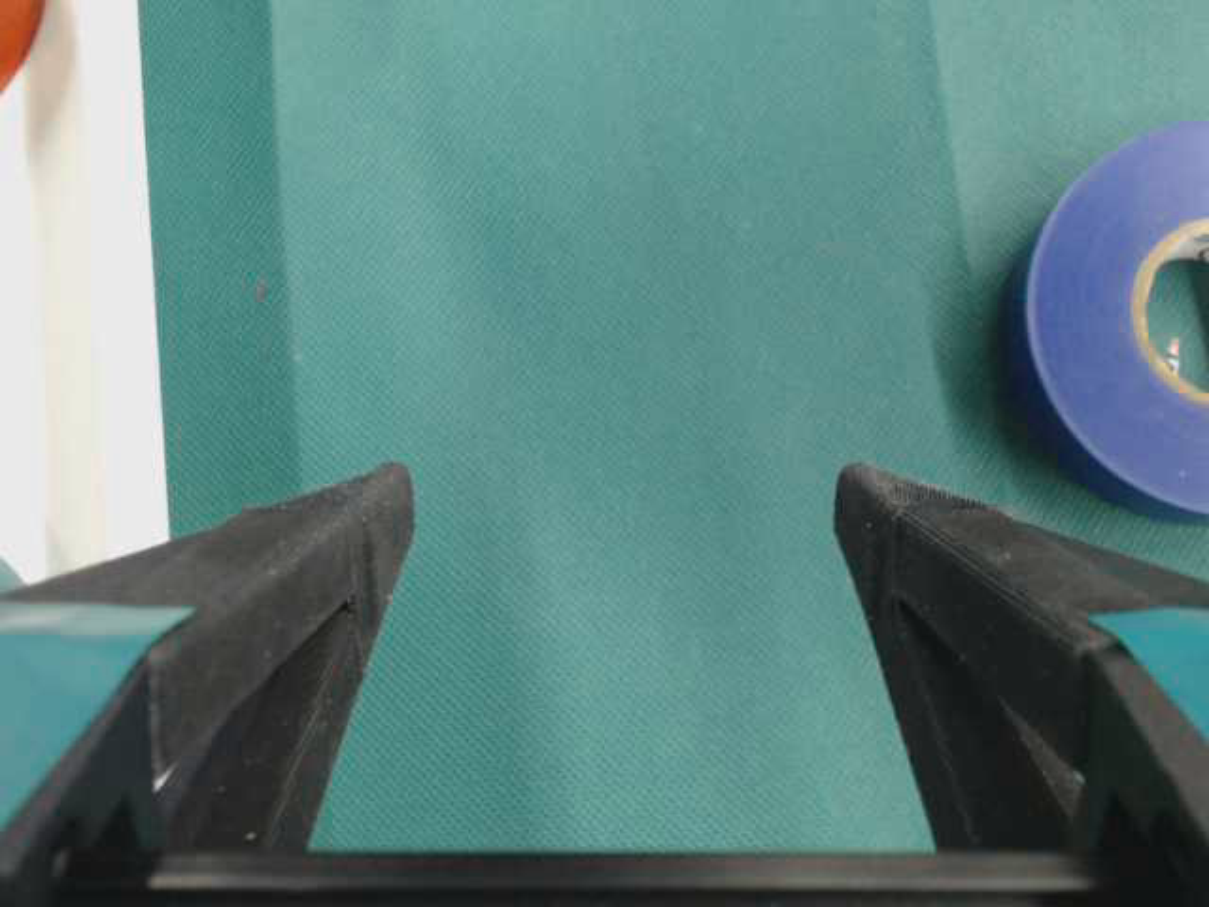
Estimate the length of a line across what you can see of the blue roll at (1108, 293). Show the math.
True size ≈ 6.4 cm
Edges: (1108, 155), (1108, 497)
Size in pixels = 497 − 155 = 342 px
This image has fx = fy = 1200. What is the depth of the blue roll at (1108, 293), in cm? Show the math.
Distance from the camera = focal length × true size ÷ size in pixels = 1200 × 6.4 ÷ 342 = 22.5 cm
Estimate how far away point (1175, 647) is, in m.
0.093
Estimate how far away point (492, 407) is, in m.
0.243
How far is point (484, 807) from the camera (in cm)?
23.0
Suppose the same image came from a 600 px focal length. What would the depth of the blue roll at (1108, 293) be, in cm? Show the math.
Distance from the camera = focal length × true size ÷ size in pixels = 600 × 6.4 ÷ 342 = 11.2 cm
